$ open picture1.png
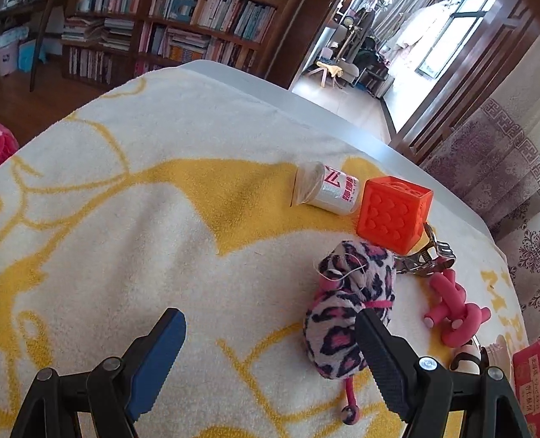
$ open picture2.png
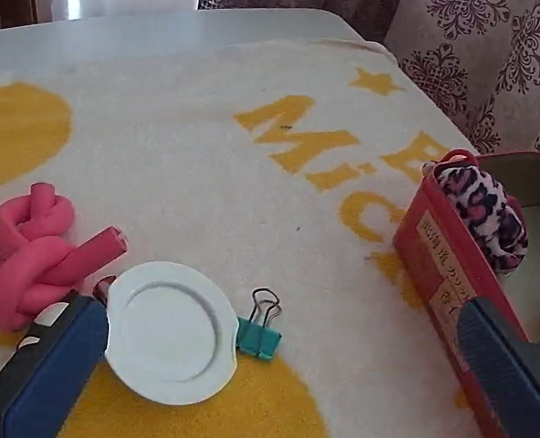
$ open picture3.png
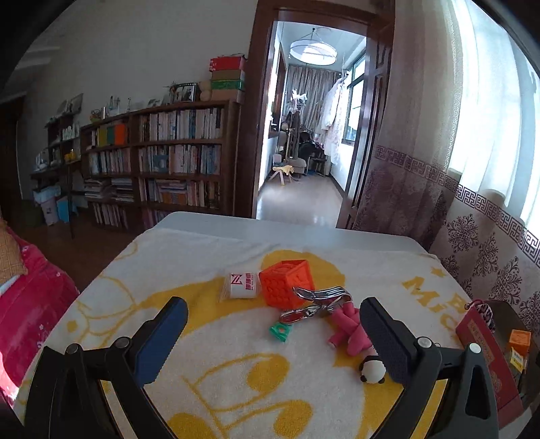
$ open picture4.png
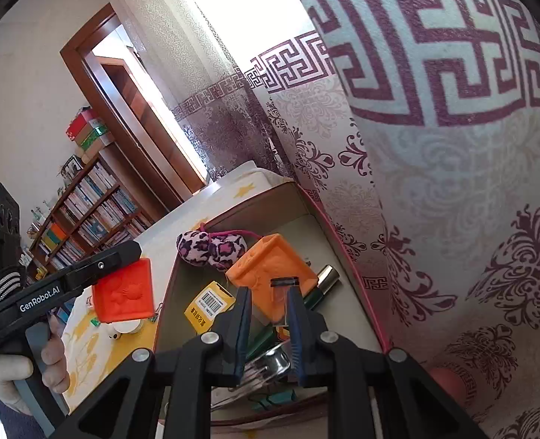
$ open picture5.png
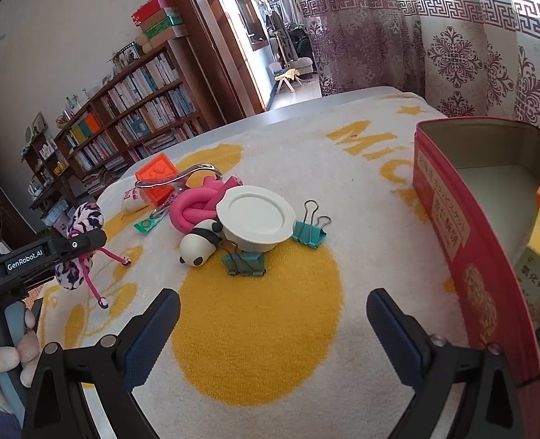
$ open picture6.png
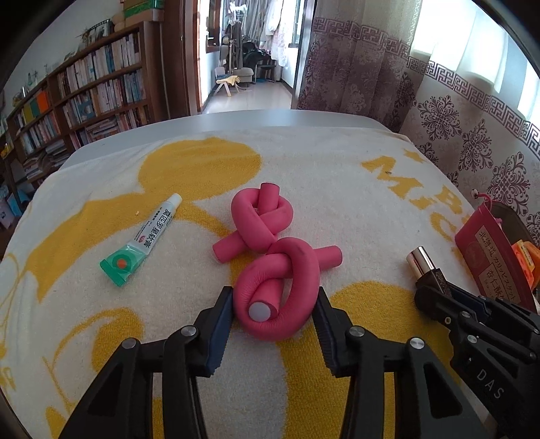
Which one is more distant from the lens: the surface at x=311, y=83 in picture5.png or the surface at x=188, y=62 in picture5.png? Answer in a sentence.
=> The surface at x=311, y=83 in picture5.png is more distant.
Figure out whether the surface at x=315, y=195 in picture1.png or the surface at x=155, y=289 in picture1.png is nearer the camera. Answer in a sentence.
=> It's the surface at x=155, y=289 in picture1.png.
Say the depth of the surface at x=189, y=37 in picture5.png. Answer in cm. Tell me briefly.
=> Roughly 107 cm.
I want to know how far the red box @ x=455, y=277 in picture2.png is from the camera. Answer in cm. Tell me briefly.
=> Roughly 21 cm.
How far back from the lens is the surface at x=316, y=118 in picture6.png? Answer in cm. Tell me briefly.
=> Roughly 36 cm from the viewpoint.
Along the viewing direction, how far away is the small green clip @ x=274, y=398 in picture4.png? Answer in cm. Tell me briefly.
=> Roughly 12 cm.
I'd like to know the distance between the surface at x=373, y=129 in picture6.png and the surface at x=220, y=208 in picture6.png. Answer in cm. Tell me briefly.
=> About 37 cm, straight-line.
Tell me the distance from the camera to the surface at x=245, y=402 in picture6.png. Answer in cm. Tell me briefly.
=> Around 9 cm.
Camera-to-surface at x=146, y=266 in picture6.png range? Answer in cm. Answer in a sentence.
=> It's roughly 14 cm from the lens.
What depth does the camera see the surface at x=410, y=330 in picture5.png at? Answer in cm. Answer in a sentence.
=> It's about 7 cm away.
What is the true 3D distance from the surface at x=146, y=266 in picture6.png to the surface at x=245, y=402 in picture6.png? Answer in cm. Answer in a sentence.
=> My estimate is 12 cm.
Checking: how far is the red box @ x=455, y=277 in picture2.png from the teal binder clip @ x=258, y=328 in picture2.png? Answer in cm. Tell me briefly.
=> Close to 10 cm.
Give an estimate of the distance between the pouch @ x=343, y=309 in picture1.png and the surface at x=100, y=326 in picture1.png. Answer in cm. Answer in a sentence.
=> That's roughly 13 cm.
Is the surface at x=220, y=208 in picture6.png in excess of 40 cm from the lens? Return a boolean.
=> False
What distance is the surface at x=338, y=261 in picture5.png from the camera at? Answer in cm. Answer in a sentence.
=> It's 16 cm away.
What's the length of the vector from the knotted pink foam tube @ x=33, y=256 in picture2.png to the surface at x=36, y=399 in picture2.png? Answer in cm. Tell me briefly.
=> Just about 13 cm.
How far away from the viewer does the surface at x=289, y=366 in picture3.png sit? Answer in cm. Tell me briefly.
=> Somewhere near 21 cm.
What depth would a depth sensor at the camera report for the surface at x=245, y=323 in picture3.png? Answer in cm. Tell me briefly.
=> Roughly 26 cm from the viewpoint.
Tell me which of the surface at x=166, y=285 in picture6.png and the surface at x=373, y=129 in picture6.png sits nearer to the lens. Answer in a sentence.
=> That's the surface at x=166, y=285 in picture6.png.
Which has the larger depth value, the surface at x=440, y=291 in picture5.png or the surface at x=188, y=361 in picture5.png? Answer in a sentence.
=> That's the surface at x=188, y=361 in picture5.png.
